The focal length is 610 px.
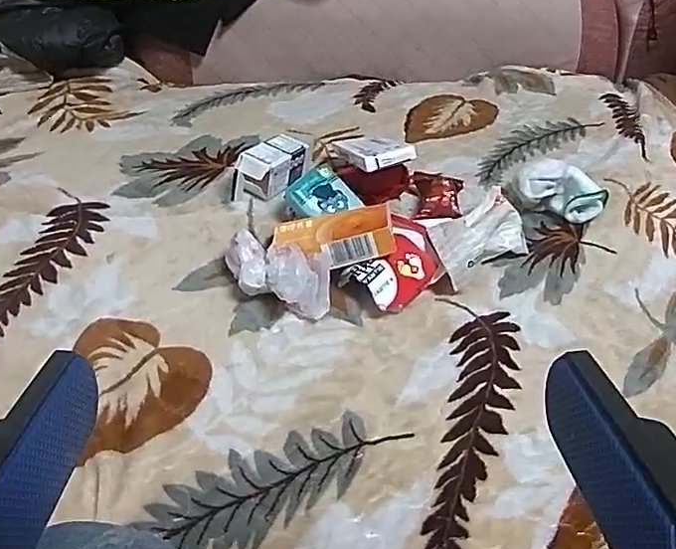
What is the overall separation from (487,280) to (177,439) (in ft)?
0.96

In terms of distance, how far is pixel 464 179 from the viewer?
64.1 cm

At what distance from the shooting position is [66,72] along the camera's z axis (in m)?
0.72

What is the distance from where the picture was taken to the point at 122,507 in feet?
1.07

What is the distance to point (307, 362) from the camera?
0.43 m

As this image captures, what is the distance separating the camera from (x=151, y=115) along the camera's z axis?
0.71 m

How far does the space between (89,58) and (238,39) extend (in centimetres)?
20.9

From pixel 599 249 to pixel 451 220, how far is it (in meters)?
0.16

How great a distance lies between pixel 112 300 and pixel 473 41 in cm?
66.7

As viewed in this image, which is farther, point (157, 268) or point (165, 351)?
point (157, 268)

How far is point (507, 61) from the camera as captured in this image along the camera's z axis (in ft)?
2.90

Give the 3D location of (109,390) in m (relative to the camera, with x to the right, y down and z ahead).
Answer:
(-0.151, 0.081, 0.386)

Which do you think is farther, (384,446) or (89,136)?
(89,136)

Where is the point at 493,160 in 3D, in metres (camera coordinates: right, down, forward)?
(0.178, -0.127, 0.672)

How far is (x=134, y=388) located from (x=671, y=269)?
0.49m

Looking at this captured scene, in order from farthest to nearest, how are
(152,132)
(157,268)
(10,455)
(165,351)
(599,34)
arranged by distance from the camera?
(599,34) > (152,132) > (157,268) > (165,351) > (10,455)

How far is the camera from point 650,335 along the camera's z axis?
46.6 cm

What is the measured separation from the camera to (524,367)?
440mm

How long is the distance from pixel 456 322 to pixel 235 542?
0.24 meters

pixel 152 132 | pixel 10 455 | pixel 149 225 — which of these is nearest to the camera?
pixel 10 455

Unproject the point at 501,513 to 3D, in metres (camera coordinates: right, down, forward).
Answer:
(0.101, 0.151, 0.353)

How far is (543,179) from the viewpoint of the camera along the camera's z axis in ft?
1.88

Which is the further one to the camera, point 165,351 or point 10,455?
point 165,351
